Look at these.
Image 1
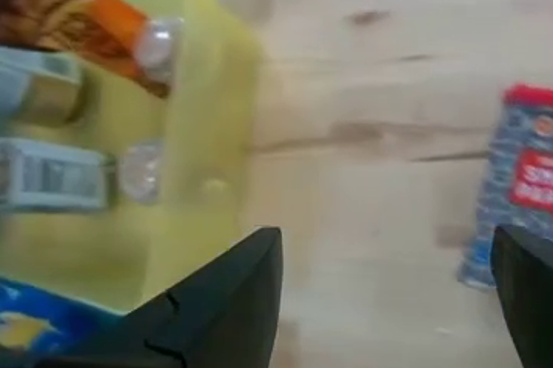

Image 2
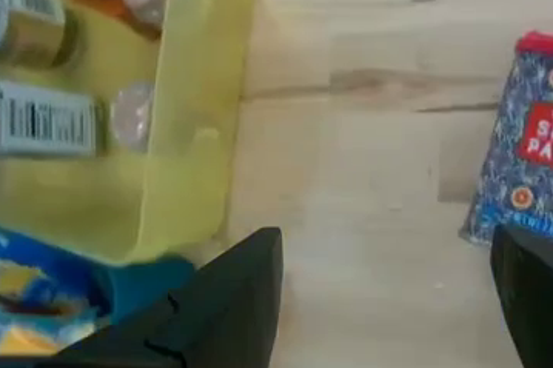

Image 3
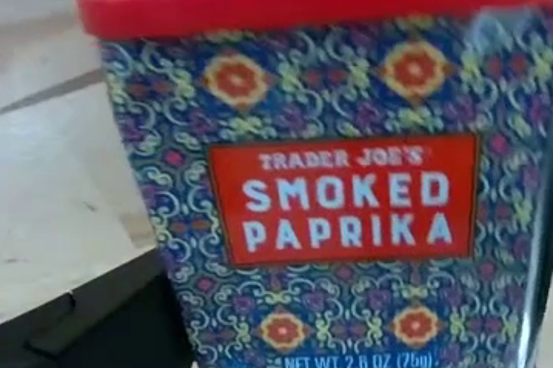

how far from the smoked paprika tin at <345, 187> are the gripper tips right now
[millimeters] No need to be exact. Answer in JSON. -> {"value_mm": 43}
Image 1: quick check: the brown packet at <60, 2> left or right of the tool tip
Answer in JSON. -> {"value": "left"}
